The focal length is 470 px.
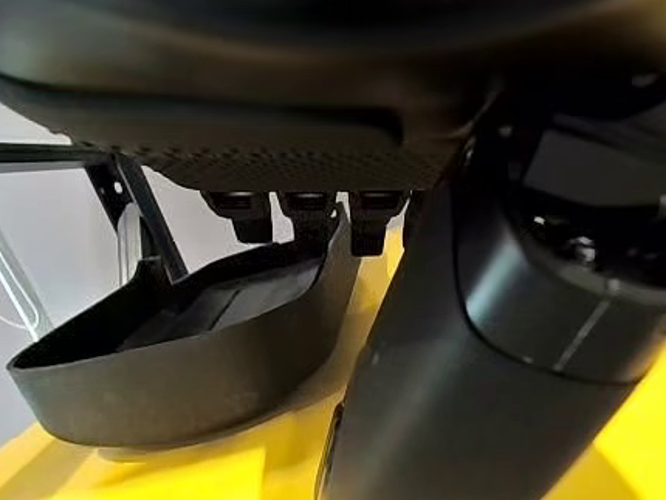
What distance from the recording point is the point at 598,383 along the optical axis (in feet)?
0.176

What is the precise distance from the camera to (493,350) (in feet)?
0.180

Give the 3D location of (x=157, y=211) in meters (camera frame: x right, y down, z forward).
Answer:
(-0.221, -0.047, 0.598)

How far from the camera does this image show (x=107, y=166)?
0.573 meters

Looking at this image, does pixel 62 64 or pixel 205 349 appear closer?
pixel 62 64

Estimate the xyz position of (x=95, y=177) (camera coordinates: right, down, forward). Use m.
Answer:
(-0.280, -0.084, 0.566)

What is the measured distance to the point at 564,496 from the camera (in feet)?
0.303

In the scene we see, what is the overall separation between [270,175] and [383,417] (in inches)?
1.91

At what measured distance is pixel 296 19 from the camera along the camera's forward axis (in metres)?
0.046

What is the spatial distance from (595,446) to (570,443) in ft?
0.182

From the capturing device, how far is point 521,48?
1.86 inches

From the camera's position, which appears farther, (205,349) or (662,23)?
(205,349)

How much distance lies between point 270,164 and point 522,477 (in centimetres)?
6.3

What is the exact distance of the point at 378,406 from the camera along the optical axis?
69mm

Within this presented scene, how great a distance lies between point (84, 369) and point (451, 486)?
0.150 metres

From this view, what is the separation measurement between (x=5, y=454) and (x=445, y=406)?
0.803 feet

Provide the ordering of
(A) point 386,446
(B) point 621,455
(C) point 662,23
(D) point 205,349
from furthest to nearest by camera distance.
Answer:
(D) point 205,349 > (B) point 621,455 > (A) point 386,446 > (C) point 662,23

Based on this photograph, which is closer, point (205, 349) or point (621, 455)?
point (621, 455)

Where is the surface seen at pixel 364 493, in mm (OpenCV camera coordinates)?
(5, 40, 74)

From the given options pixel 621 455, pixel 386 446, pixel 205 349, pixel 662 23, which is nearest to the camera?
pixel 662 23

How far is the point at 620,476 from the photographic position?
3.66 inches

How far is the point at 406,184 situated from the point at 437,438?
0.151ft

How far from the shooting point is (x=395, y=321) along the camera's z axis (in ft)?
0.220
